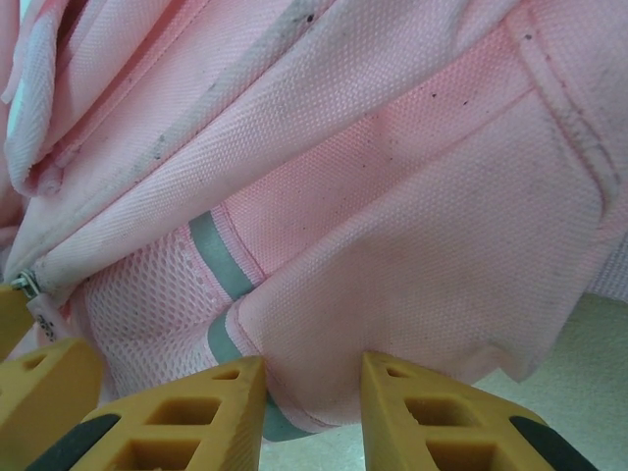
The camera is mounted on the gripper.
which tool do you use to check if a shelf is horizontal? a spirit level
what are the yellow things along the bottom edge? gripper fingers
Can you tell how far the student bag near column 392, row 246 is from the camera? 3.1 inches
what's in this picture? A close-up of a pink fabric bag with grey strips and a mesh pocket, lying on a pale surface with yellow gripper fingers in front of it.
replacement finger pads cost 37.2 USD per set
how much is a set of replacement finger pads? 37.2 USD
